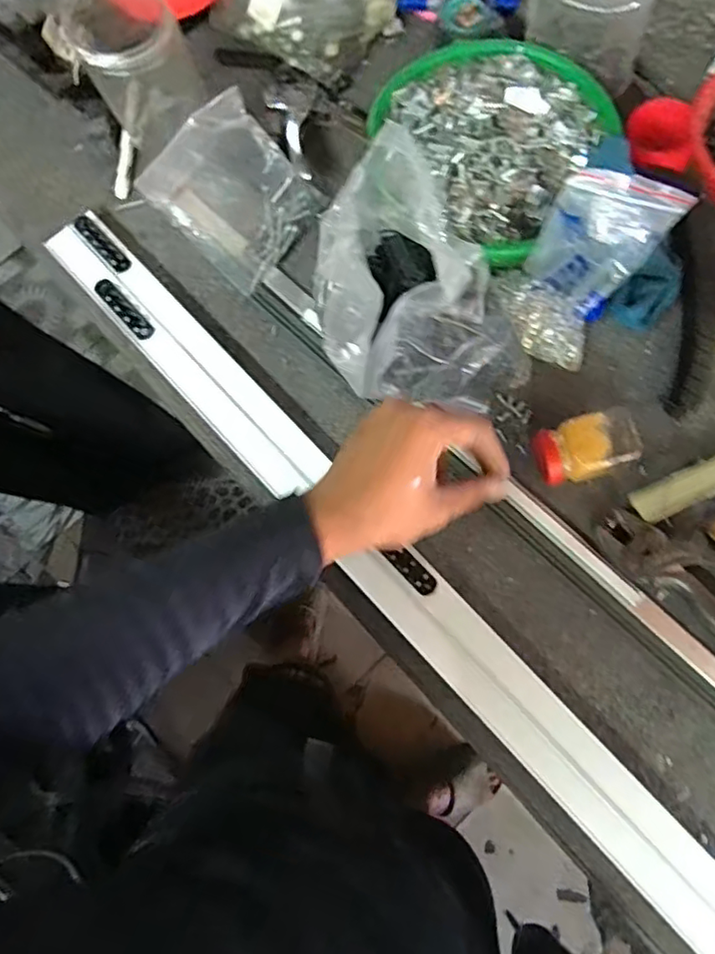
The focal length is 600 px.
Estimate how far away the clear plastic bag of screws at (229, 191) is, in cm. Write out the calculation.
Edge pixels: (178, 128), (294, 241)
Actual size: about 16.1 cm
Apparent size = sqrt((294 - 178)^2 + (241 - 128)^2) = 162 px
Distance = focal length * actual size / apparent size = 600 * 16.1 / 162 = 59.6 cm
